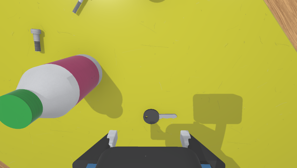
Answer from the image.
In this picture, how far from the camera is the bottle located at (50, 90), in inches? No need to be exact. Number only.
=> 6
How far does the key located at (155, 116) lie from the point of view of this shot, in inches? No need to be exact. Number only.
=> 11
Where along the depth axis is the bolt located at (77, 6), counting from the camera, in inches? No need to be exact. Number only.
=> 9
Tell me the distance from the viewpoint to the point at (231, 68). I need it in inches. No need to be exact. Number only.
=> 10
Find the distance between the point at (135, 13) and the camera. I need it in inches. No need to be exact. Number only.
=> 9
